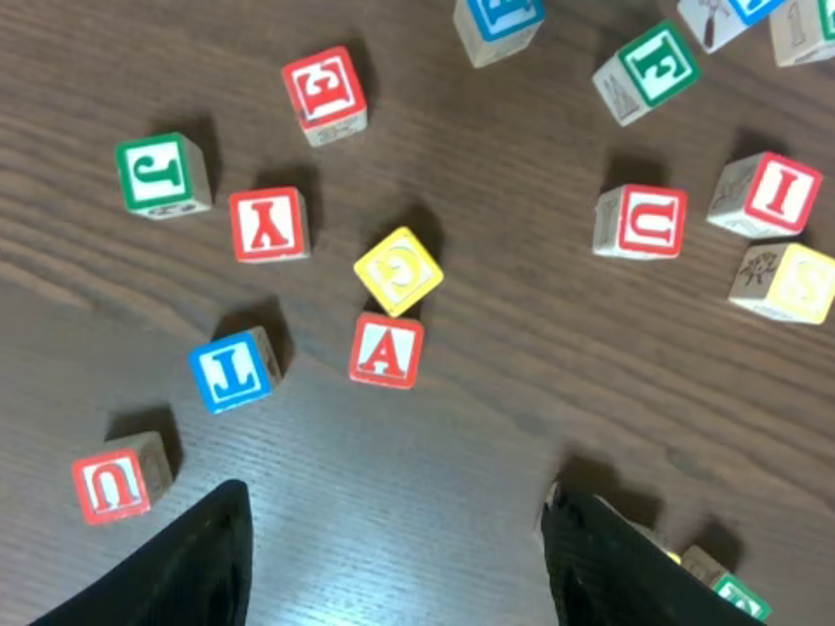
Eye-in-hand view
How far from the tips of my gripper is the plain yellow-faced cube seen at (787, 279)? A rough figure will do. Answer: Distance is 25 centimetres.
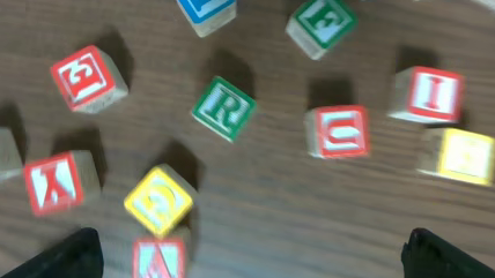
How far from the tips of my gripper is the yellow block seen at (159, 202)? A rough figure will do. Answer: Distance is 14 centimetres.
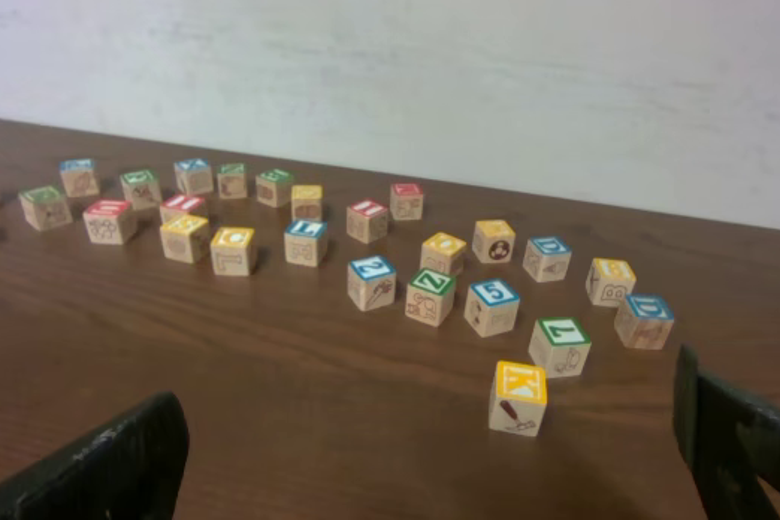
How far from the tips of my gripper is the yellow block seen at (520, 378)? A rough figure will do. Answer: Distance is 22 centimetres.
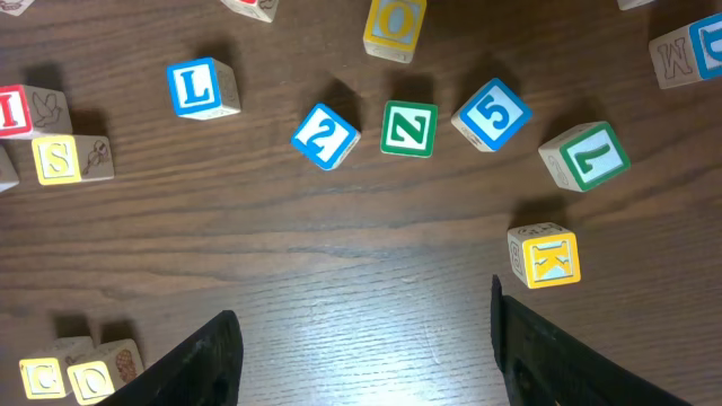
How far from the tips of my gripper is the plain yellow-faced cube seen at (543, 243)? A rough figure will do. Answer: Distance is 16 centimetres.
